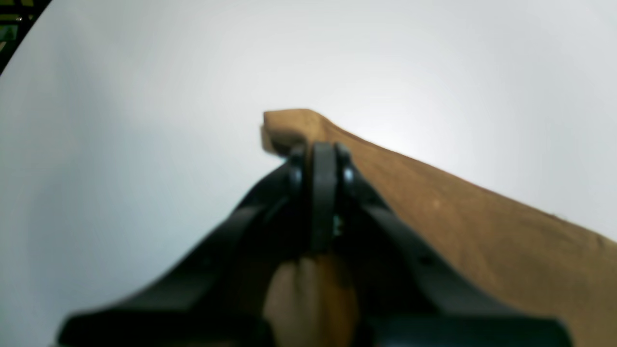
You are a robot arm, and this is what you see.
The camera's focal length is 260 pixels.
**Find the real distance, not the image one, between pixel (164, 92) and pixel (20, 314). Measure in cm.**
roughly 11.9 cm

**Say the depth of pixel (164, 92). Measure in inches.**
roughly 5.5 in

